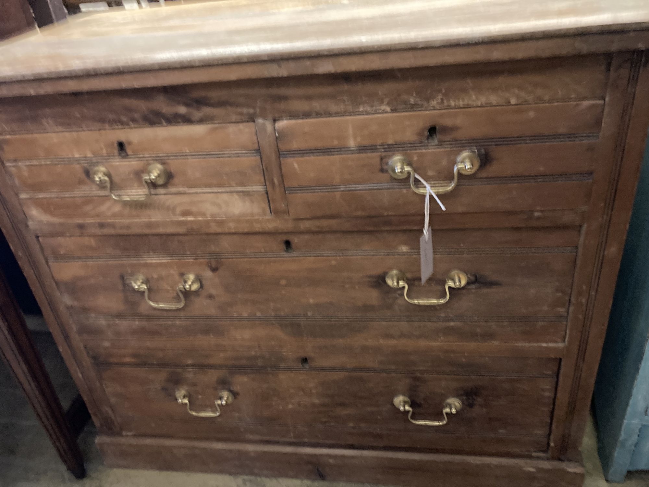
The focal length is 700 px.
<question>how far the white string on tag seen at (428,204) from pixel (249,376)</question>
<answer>roughly 45.5 cm</answer>
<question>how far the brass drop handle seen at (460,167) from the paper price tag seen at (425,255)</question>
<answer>roughly 14.7 cm</answer>
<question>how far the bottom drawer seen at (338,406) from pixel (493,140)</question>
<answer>roughly 54.0 cm</answer>
